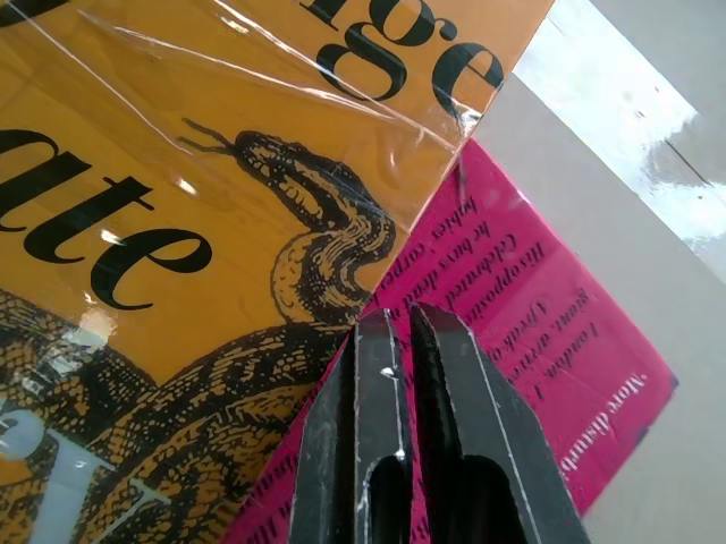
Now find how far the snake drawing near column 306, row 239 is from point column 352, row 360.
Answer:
3.3 centimeters
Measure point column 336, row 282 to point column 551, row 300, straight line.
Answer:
6.3 centimeters
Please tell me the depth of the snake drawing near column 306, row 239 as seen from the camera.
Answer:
10.0 centimeters
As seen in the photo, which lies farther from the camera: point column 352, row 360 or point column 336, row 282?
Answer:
Point column 336, row 282
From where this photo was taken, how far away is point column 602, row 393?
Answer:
12.2 centimeters
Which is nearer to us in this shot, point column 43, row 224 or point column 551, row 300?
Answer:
Point column 43, row 224
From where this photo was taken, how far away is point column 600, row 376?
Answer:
12.2 centimeters
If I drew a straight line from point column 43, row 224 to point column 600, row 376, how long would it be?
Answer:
14.0 centimeters
